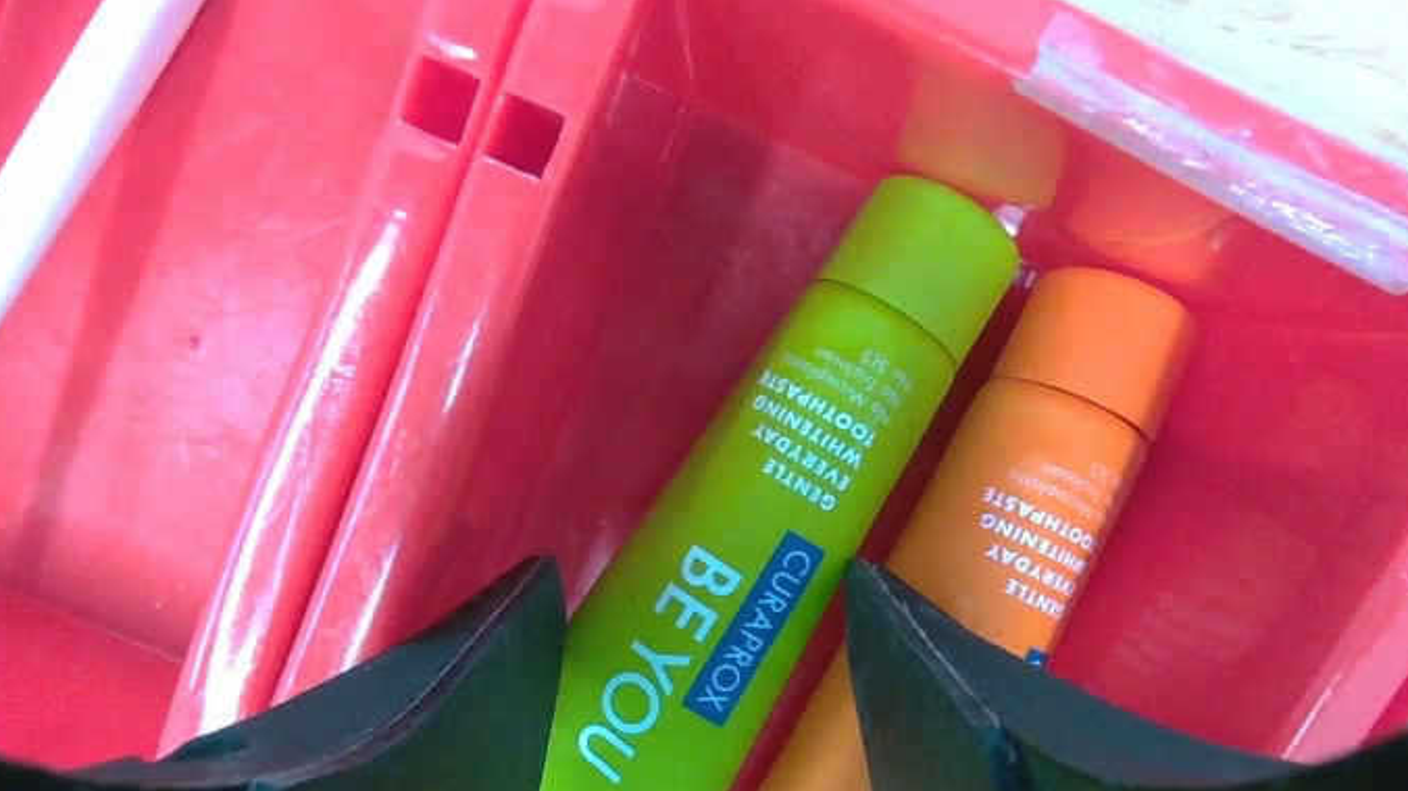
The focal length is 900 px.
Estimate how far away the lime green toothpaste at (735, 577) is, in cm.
13.7
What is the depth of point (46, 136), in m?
0.145
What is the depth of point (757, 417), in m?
0.136
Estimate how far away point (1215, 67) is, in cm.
16.5
